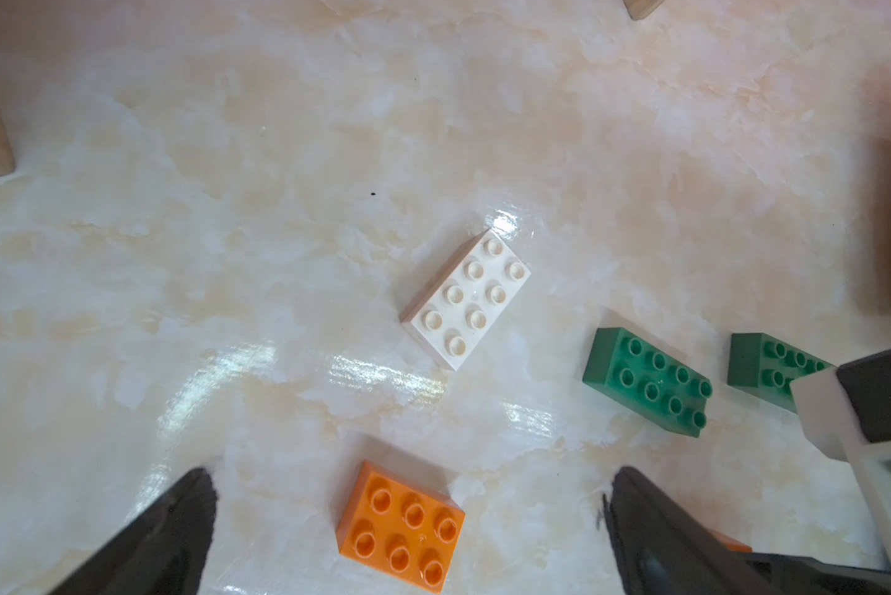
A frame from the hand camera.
(1) To slide the dark green two-by-four brick located at column 631, row 371 toward the orange brick located at column 400, row 526, which way should I push it, left or right, from the camera's view?
Solution: left
(2) Starting at the dark green two-by-four brick located at column 631, row 371 and applying the offset to the orange brick located at column 400, row 526 twice, on which side of the orange brick located at column 400, row 526 do you land, left or right?
Solution: left
(3) Reading the picture as a north-up map, is the dark green two-by-four brick located at column 631, row 371 further north than the orange brick located at column 400, row 526?
Solution: yes
